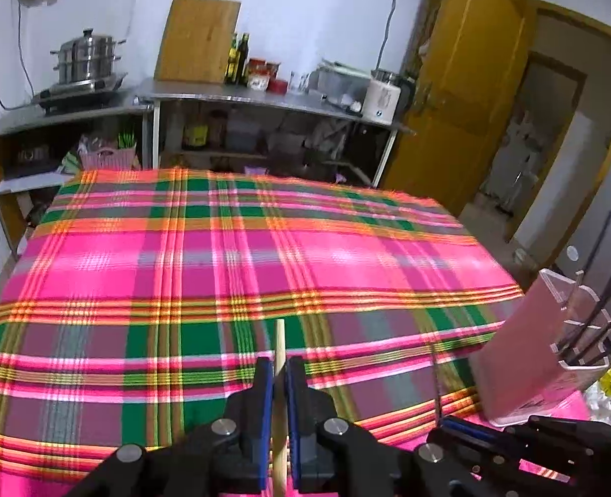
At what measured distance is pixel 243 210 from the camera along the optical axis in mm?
425

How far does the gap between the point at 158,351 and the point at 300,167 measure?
1.266 metres

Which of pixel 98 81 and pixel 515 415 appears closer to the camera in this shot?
pixel 515 415

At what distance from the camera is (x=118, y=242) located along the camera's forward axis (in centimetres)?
31.1

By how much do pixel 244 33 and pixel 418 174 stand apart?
1.166 m

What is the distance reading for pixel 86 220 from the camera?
327 mm

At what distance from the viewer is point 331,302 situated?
31.5 cm

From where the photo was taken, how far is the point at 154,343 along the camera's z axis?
22.7 centimetres

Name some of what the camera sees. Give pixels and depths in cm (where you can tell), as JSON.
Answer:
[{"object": "pink utensil holder", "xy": [531, 352], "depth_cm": 22.3}, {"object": "wooden chopstick", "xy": [279, 448]}]

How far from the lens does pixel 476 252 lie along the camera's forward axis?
521 mm

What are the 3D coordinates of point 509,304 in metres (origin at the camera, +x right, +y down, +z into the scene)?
(0.336, 0.079, 0.417)

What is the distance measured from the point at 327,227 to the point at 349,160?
1320mm

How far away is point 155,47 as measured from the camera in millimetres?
1068

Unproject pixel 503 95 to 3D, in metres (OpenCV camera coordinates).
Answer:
(1.237, -0.981, 1.443)

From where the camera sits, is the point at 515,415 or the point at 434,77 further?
the point at 434,77

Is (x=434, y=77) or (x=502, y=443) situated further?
(x=434, y=77)

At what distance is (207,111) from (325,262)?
3.938ft

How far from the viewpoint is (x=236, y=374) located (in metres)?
0.229
